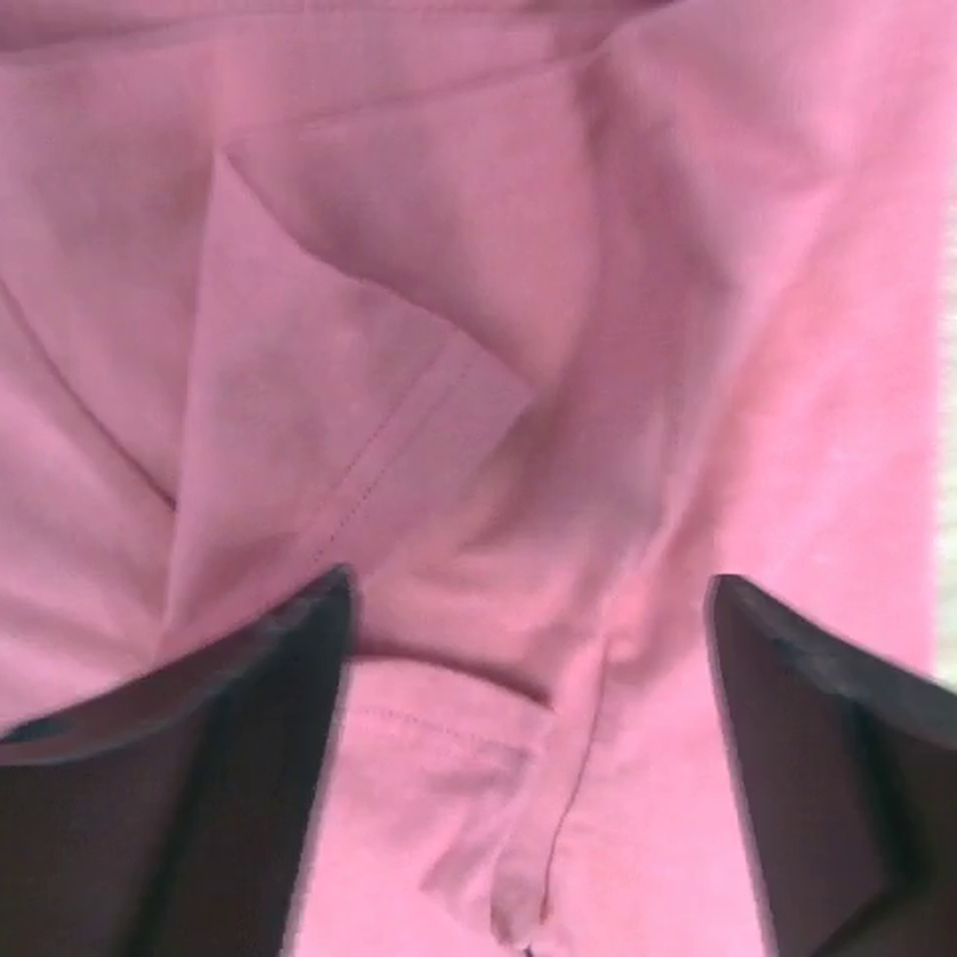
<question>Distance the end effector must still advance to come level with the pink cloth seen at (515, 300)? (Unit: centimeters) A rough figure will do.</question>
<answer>6 cm.</answer>
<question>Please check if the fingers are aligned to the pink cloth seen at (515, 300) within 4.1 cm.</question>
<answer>Yep.</answer>
